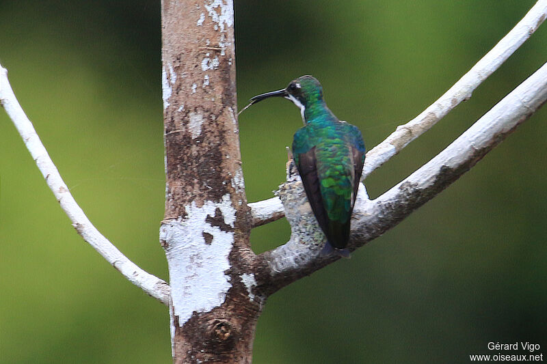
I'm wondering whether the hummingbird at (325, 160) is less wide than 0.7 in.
nope
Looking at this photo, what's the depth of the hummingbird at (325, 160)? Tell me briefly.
18.6 in from the camera.
